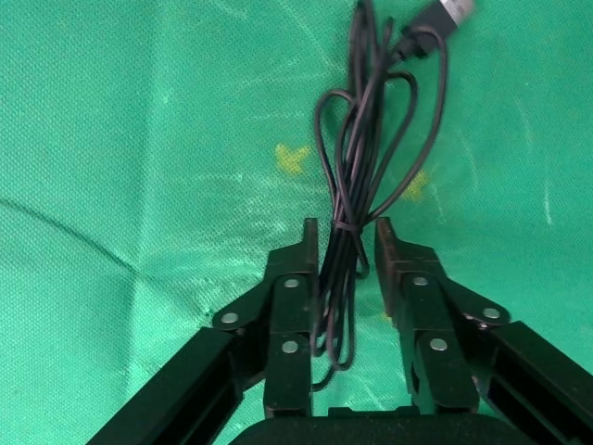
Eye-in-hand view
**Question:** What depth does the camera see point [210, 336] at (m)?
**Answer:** roughly 0.090 m

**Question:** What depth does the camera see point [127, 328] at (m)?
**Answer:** roughly 0.184 m

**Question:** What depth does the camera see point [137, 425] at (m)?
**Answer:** roughly 0.070 m

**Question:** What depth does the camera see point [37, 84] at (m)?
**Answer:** roughly 0.160 m

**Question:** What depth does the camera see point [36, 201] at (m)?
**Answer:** roughly 0.169 m

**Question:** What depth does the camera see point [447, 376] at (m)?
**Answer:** roughly 0.075 m

